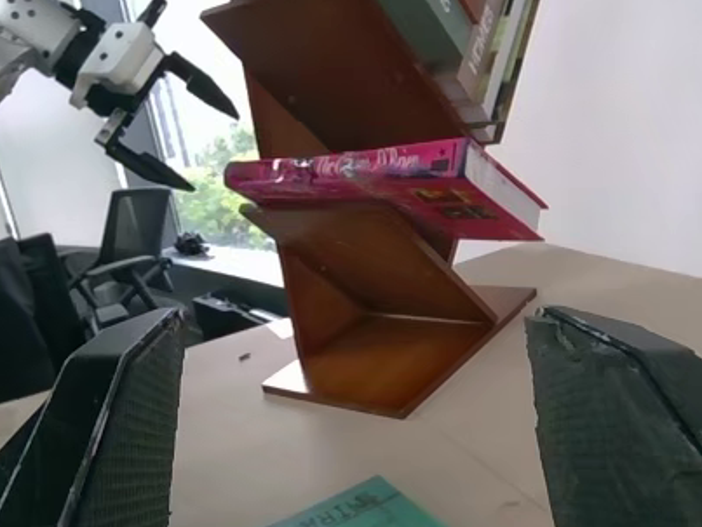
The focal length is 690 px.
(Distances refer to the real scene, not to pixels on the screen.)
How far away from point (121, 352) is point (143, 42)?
0.482 meters

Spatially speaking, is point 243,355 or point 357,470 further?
point 243,355

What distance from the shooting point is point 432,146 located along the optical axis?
487mm

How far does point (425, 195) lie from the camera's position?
20.76 inches

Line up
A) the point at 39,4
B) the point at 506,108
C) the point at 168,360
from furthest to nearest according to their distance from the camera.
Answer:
the point at 506,108, the point at 39,4, the point at 168,360

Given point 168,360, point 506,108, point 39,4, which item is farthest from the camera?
point 506,108

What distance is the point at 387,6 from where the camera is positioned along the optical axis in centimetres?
52.0

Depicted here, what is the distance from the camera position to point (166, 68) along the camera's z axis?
1.744 feet

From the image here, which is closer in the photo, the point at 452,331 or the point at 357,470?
the point at 357,470

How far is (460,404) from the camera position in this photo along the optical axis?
1.861 feet

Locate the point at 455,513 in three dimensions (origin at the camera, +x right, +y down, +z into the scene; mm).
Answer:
(66, 161, 448)

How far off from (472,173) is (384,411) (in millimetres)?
213

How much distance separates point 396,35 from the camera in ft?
1.794

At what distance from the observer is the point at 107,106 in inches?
20.45

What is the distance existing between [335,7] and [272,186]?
0.151 m

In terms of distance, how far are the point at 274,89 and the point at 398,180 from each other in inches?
8.31

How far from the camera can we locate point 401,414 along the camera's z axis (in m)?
0.562

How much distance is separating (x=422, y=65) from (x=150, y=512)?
0.549m

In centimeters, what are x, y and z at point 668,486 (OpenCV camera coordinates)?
(2.9, 2.1, 6.6)

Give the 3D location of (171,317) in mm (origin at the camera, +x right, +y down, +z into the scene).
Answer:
(-26, 8, 97)

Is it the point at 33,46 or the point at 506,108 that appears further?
the point at 506,108

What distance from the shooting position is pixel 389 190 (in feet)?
1.741

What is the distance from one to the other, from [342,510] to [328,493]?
7.0cm
